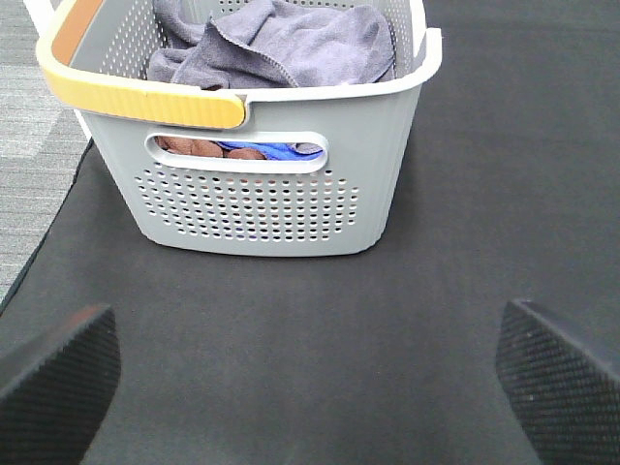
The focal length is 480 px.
Q1. Which is farther out, the towel located at <292, 44> or the spot at <254, 313>?
A1. towel located at <292, 44>

Q2. Verify: the grey perforated basket located at <253, 199> has smaller depth from the camera than the spot at <460, 149>.
A2. yes

Q3. what's the real distance the grey perforated basket located at <253, 199> to the towel located at <292, 44>
(Unit: centimeters) Leave out the unit.
A3. 23.1

Q4. What is the distance between the camera and the spot at <210, 315> in centimeters? Leave out the unit.
A4. 39.6

Q5. Depth to the spot at <228, 183>, please. (Unit: centimeters) Leave out the unit.
A5. 34.4

Q6. What's the range from the camera to the spot at <302, 71> in centimeters? Leave out the unit.
A6. 47.7

Q7. Along the viewing direction, how far away is the spot at <457, 262> in centimeters? Leave out the unit.
A7. 43.1

Q8. I want to know how far the spot at <228, 183> is from the spot at <510, 147>. (Unit: centimeters) Leave out the unit.
A8. 33.5

